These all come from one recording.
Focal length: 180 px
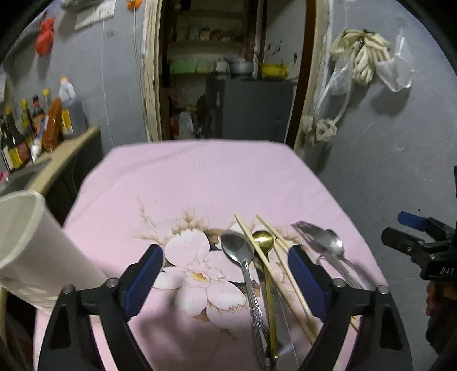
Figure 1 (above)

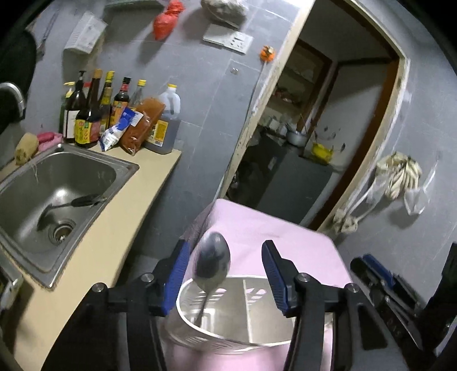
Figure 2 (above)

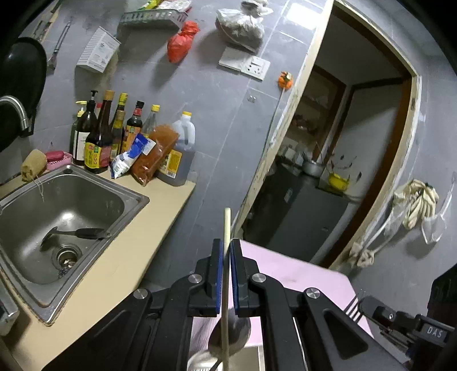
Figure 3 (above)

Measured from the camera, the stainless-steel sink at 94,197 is 43 cm away.
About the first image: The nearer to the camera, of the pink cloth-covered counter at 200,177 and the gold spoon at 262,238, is the gold spoon.
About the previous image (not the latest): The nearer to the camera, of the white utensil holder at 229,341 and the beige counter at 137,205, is the white utensil holder.
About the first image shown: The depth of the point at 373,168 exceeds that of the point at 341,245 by 32 cm.
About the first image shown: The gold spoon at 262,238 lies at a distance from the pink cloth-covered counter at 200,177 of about 16 cm.
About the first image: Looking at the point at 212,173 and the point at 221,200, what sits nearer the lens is the point at 221,200.
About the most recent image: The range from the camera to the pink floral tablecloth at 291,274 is 41 cm.
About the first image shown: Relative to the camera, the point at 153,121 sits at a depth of 61 cm.
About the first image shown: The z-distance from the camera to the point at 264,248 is 20 cm.
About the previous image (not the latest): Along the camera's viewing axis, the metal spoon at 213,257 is 14 cm out.
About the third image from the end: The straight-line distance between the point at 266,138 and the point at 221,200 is 105 cm.
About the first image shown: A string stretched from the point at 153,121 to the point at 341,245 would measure 71 cm.
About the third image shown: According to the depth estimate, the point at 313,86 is 154 cm from the camera.
